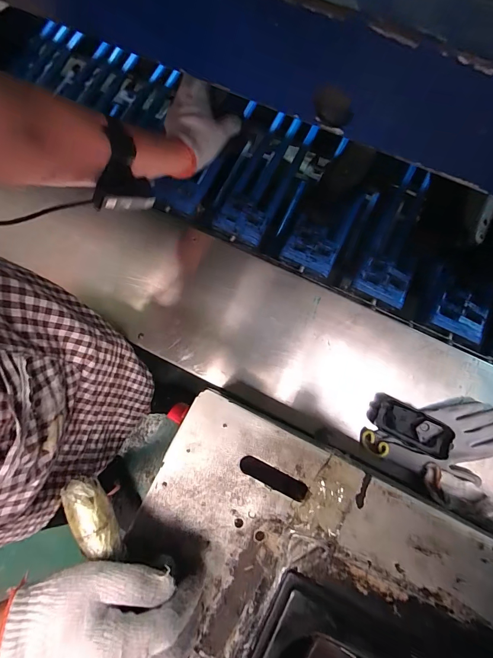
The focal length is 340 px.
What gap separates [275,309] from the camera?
56.2 cm

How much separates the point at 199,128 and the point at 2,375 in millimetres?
413

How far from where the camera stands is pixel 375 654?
0.333 m

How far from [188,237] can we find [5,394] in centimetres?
38.4

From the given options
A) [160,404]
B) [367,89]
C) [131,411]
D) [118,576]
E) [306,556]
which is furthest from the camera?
[160,404]

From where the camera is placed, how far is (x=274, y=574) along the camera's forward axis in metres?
0.351

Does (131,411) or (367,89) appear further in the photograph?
(131,411)

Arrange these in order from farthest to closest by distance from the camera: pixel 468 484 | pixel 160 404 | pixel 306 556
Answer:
pixel 160 404 → pixel 468 484 → pixel 306 556

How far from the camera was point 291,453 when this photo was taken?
377 millimetres

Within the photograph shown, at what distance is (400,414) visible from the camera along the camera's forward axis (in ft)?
1.660

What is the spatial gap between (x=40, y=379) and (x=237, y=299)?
0.311 m

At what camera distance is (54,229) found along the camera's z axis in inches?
22.81

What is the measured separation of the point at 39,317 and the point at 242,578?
0.352 metres

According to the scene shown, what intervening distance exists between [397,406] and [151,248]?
0.475 meters

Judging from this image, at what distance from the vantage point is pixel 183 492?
37.0 cm

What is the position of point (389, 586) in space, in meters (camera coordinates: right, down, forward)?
(0.147, 0.264, 0.349)

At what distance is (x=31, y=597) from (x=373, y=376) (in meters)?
0.483

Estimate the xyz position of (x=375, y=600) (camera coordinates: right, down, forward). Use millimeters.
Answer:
(133, 279, 350)

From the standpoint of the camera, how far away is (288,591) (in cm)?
34.4

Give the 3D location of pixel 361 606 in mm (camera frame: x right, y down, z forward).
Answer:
(117, 282, 346)

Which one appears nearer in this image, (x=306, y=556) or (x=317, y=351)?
(x=306, y=556)

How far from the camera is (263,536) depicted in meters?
0.359

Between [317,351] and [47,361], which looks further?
[317,351]
